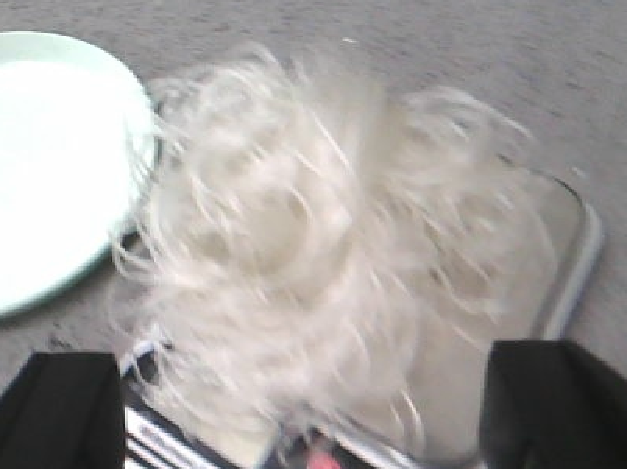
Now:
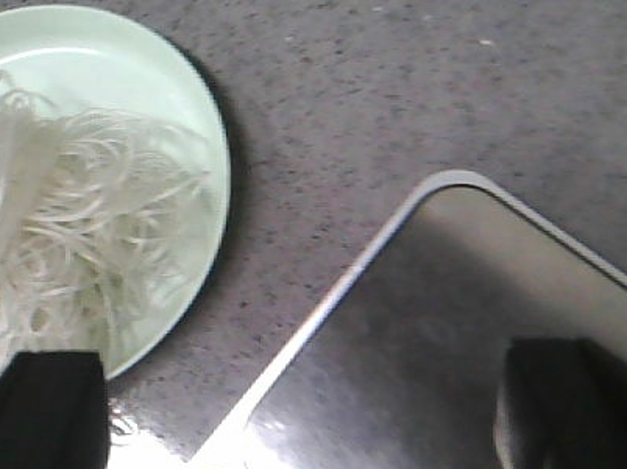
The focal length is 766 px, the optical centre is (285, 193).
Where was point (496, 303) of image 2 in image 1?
hidden
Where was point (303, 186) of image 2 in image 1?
hidden
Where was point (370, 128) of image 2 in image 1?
hidden
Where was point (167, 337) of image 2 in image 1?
[102, 270]
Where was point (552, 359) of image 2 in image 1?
on the gripper
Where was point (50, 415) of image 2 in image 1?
on the gripper
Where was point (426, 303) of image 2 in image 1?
hidden
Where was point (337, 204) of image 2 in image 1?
hidden
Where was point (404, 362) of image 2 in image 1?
hidden
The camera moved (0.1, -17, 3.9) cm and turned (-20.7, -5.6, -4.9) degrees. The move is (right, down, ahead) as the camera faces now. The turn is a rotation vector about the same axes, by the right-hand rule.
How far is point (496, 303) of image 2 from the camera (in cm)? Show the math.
In image 1: hidden, so can't triangulate
Depth by eye ≈ 28.6 cm
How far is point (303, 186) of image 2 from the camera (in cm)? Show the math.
In image 1: hidden, so can't triangulate
Depth by eye ≈ 34.6 cm
